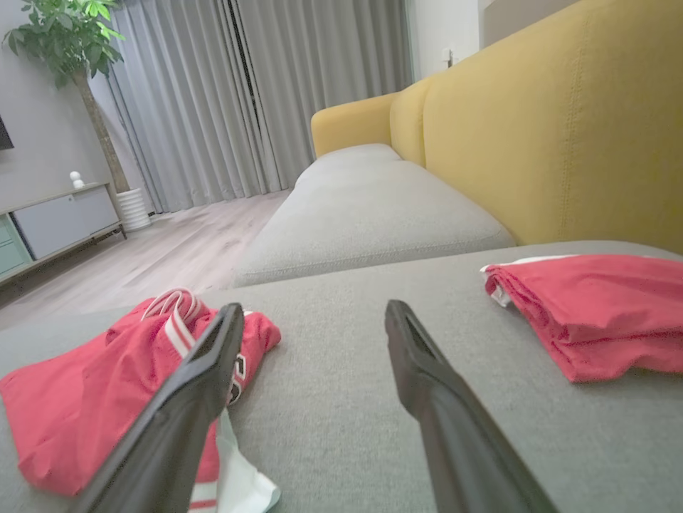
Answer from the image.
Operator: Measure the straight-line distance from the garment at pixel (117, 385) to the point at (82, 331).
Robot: 12.2in
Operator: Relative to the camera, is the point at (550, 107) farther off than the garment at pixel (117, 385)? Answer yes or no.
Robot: yes
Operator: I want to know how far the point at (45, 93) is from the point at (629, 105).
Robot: 147.8in
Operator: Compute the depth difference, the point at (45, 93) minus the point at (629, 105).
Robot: 85.9in
